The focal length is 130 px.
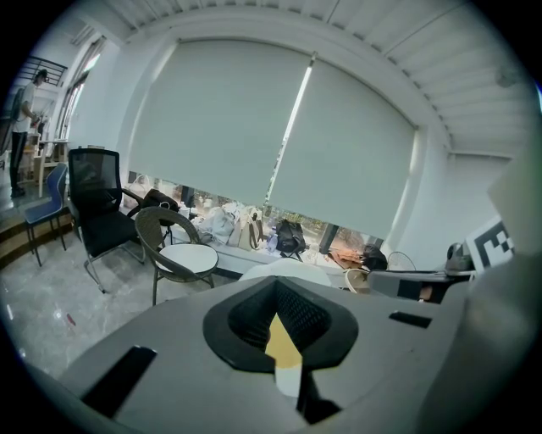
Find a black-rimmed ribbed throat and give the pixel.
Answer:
(292,314)

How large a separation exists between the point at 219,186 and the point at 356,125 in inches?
59.90

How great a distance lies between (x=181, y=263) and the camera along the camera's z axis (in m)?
0.674

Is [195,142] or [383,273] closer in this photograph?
[383,273]

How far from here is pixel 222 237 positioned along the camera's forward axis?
99.7 centimetres

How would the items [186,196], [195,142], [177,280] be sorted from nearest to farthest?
[177,280] → [195,142] → [186,196]

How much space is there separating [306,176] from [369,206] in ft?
2.807

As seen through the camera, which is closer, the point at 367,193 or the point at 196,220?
the point at 196,220

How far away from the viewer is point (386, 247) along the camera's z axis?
141.2 centimetres

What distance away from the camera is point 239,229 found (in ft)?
3.369

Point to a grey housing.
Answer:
(170, 373)

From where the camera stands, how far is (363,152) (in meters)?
1.109

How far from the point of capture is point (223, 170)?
108.7 cm

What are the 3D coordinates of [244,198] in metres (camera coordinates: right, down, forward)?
(-0.264, -0.163, 1.170)

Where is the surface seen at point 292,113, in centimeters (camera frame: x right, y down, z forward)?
(18.4, -95.2, 98.6)

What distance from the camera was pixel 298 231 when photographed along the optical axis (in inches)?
52.94

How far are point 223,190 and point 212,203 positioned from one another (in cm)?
60.4

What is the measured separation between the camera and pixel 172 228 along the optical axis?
99.8 centimetres

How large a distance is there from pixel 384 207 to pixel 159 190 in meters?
2.903
